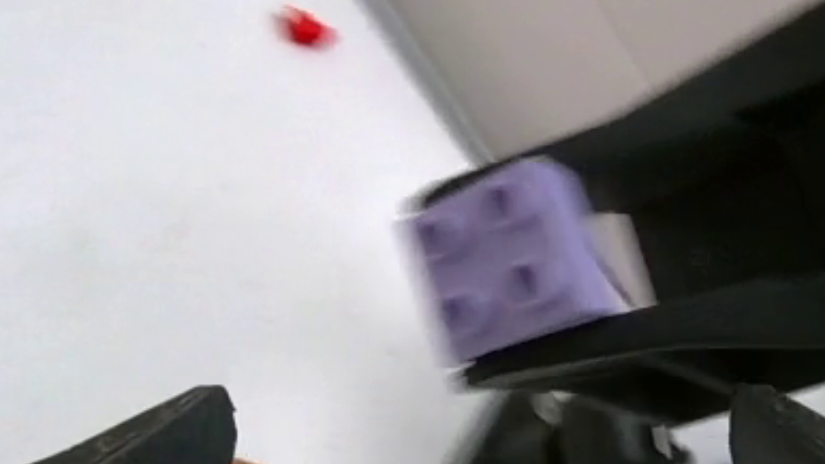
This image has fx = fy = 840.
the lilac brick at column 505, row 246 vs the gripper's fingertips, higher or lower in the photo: higher
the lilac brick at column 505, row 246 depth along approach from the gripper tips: 2.8 cm
